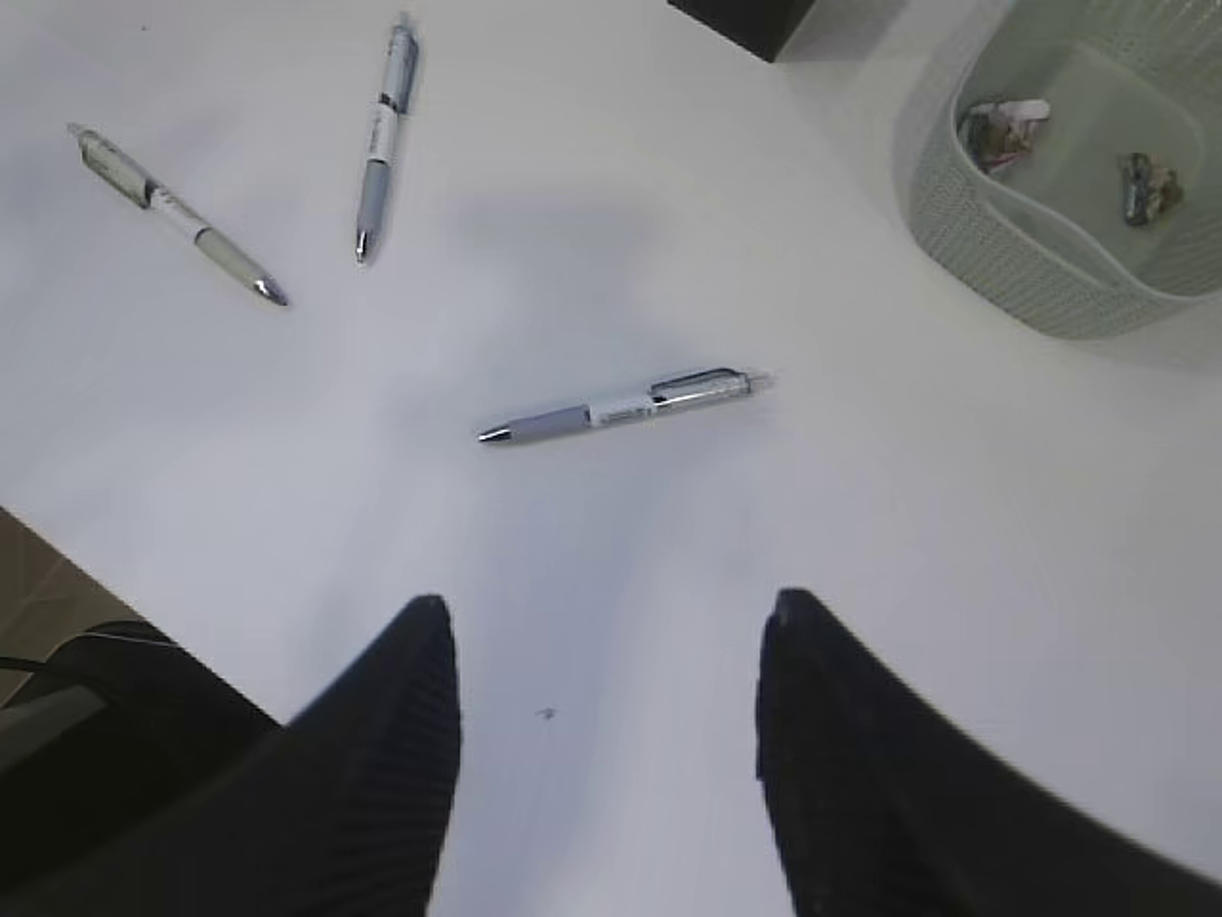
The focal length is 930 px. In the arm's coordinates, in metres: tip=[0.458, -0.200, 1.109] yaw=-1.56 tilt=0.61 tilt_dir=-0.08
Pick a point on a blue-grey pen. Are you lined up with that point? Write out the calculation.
Blue-grey pen: at (627, 405)
Going straight down, the gripper lands at: (553, 604)
Offset right in the image ≈ 0.036 m
Offset up in the image ≈ 0.096 m
Image right, in the arm's axes = (cos(yaw), sin(yaw)) = (cos(-1.56), sin(-1.56)) = (0.011, -1.000)
Image up, in the arm's axes = (-sin(yaw), cos(yaw)) = (1.000, 0.011)
Move = offset right × image right + offset up × image up = 0.036 × (0.011, -1.000) + 0.096 × (1.000, 0.011) = (0.096, -0.035) m
Target = tip + move = (0.458, -0.200) + (0.096, -0.035) = (0.554, -0.235) m
Distance to move = √(0.096² + (-0.035)²) = 0.102 m
Lined up (within 0.02 m)? 0.102 ≥ 0.02, so no
